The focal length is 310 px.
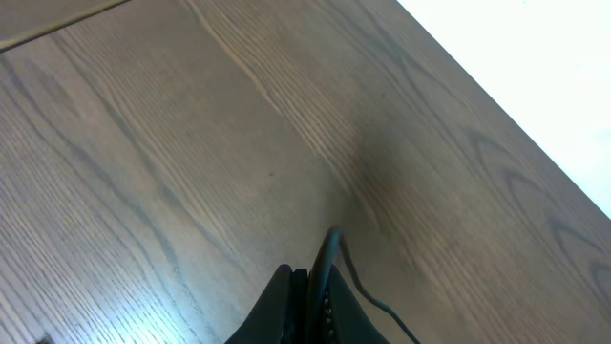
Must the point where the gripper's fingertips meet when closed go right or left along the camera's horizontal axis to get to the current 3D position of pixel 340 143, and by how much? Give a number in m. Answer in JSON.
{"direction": "right", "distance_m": 0.051}

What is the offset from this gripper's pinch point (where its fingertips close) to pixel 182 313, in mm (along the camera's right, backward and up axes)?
(-148, -271, -134)

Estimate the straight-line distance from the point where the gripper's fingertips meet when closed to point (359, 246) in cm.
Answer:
35.6

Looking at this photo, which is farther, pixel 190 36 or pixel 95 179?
pixel 190 36

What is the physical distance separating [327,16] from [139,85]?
33.8cm

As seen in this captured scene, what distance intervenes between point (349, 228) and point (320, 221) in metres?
0.044

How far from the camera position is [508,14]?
0.480m

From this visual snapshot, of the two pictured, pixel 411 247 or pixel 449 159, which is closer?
pixel 411 247

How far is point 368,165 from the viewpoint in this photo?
1.572 ft

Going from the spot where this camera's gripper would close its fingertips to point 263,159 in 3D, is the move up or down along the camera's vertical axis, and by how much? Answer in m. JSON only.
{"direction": "up", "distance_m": 0.053}

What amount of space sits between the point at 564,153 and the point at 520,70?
17.0 cm

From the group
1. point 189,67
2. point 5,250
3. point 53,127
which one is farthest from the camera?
point 189,67

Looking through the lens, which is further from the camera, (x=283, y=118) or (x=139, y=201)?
(x=283, y=118)

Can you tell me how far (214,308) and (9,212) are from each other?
0.266m

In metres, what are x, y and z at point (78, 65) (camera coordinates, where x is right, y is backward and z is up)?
(-0.323, -0.433, 0.151)

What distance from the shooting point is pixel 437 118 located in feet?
1.761

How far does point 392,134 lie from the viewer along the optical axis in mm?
506

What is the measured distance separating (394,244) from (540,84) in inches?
14.24

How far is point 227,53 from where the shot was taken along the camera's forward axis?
489 mm

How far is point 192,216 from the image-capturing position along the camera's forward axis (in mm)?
402

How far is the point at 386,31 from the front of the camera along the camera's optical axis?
575 millimetres

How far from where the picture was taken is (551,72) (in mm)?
482

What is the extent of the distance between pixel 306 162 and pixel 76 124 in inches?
12.35

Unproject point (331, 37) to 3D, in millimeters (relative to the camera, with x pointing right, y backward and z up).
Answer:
(42, -543, 237)

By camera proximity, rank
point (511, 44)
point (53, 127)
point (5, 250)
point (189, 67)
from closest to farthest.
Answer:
point (5, 250) → point (53, 127) → point (189, 67) → point (511, 44)

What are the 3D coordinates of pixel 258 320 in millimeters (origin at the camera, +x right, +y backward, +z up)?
(-10, -62, -30)

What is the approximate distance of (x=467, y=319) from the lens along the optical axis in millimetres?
436
